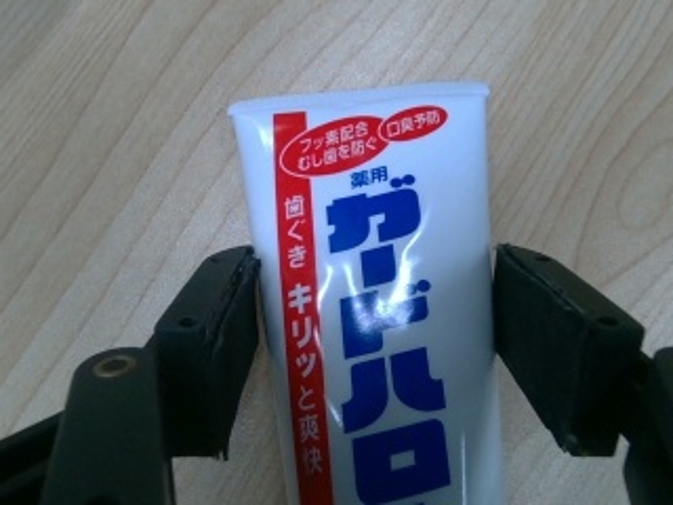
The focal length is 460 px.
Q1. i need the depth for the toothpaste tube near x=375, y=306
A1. Around 9.2 cm.

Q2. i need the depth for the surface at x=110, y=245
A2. Around 11.5 cm.

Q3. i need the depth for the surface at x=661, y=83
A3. Around 11.4 cm.

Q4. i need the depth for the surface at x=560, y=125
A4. Around 11.4 cm.

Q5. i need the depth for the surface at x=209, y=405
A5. Around 6.9 cm.

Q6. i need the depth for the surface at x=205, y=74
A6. Around 11.6 cm.

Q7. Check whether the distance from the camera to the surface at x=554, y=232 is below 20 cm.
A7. Yes.

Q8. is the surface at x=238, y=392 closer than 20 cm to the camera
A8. Yes.

